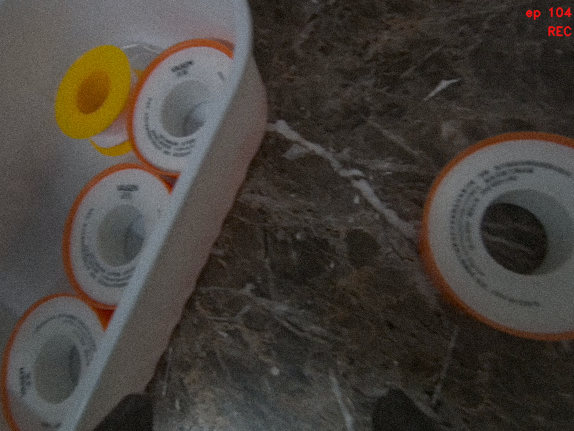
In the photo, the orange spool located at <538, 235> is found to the right of the gripper.
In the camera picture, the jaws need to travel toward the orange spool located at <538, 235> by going up.
